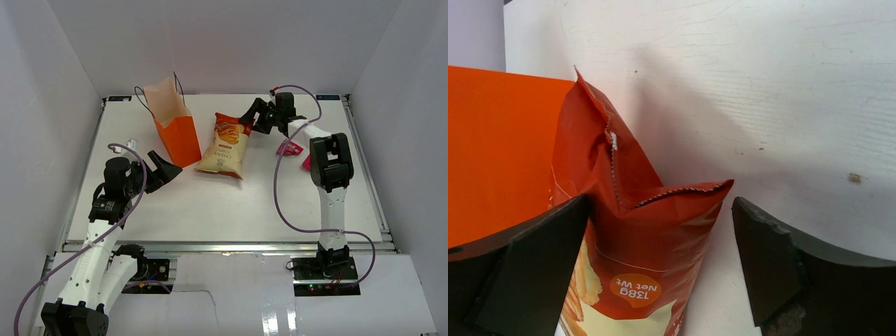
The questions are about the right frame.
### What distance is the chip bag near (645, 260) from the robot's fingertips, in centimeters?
~3.1 cm

